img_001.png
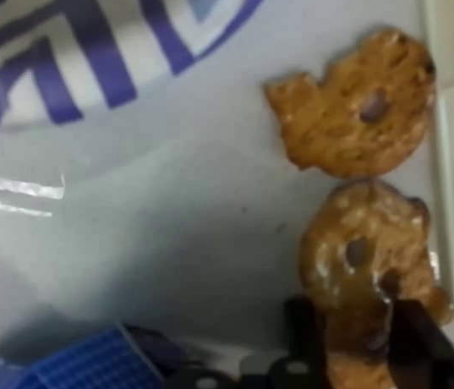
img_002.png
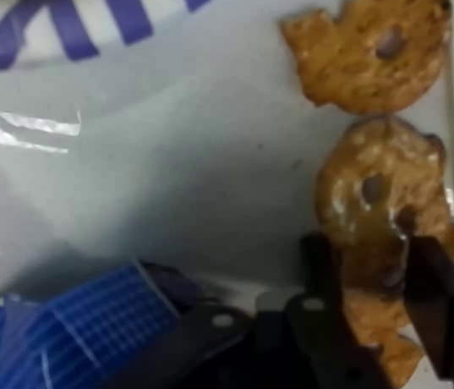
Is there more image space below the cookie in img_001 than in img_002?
No.
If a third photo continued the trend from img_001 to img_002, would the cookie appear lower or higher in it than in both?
Higher.
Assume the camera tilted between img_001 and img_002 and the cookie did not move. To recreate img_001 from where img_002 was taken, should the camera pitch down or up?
Up.
